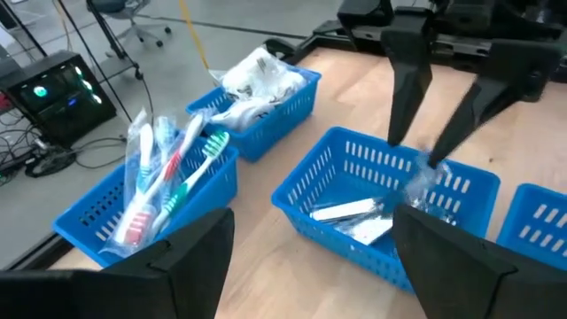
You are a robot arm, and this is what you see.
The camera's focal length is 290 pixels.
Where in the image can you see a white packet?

(350, 210)

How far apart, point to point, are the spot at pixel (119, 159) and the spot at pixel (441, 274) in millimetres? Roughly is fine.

About 2009 millimetres.

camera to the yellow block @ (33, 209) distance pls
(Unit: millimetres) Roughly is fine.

I can't spot any yellow block.

